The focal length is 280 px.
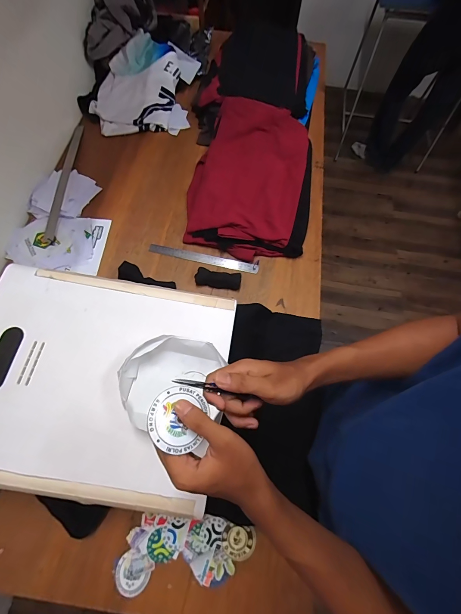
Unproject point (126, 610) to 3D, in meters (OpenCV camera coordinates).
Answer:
(-0.195, 0.570, 0.535)

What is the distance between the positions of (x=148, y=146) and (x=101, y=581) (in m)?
1.171

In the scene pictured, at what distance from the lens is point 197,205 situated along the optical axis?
2.856 ft

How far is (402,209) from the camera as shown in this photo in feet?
6.497

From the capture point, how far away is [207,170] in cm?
92.5

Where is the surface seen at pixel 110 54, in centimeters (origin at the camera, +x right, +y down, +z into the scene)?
(-43.5, -91.4, 102.9)

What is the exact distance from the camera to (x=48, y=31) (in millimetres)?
921

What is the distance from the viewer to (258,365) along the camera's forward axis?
1.139ft

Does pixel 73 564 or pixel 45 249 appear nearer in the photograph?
pixel 73 564

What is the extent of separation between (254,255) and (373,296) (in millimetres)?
1164

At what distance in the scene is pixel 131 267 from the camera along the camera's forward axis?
78.9 centimetres

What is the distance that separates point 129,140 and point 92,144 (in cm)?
12.9

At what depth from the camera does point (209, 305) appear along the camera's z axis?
1.988 feet

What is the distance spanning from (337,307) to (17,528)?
1563 millimetres

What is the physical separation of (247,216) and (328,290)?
101.0 centimetres

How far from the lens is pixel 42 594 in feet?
1.785

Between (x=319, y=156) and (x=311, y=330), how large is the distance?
65.4 centimetres

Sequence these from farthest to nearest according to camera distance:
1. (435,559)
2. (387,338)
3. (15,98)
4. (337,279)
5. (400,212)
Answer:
(400,212) > (337,279) > (15,98) > (387,338) > (435,559)

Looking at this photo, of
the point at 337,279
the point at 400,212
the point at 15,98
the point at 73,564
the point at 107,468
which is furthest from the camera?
the point at 400,212

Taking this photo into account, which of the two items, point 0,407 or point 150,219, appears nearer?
point 0,407

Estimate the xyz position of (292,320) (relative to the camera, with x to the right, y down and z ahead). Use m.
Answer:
(0.167, 0.036, 0.764)

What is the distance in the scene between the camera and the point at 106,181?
926 mm

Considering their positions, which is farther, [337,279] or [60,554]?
[337,279]
